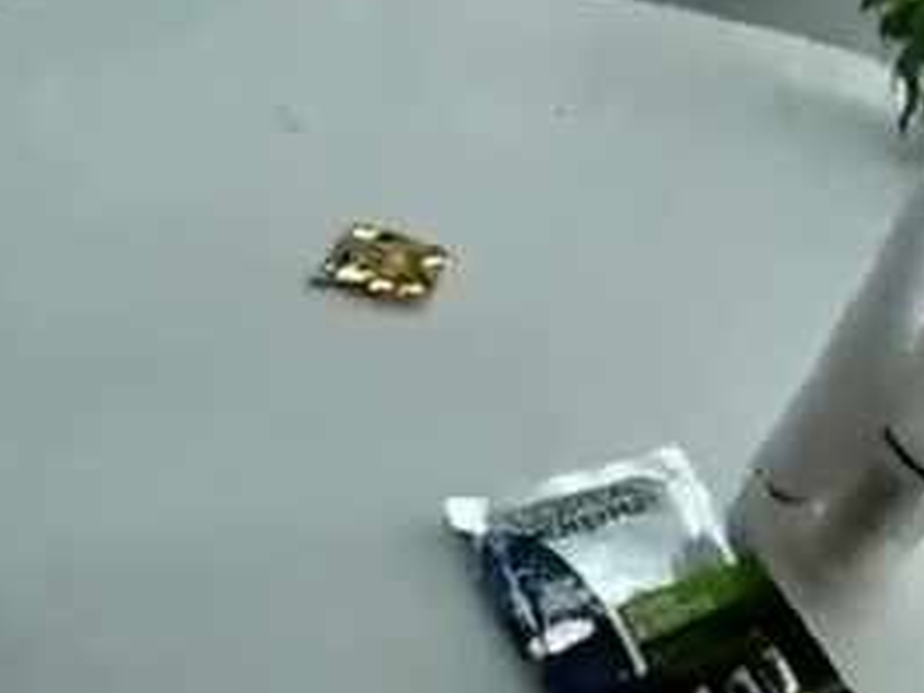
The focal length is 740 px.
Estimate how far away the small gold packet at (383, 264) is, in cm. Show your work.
Real size ~ 6.3 cm
Edges: (330, 251), (439, 279)
Size in pixels = sqrt((439 - 330)**2 + (279 - 251)**2) = 113 px
Depth = focal length * real size / size in pixels = 740 * 6.3 / 113 = 41.3 cm
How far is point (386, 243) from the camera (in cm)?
41.8
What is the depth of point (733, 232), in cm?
51.2
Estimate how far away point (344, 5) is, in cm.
81.2
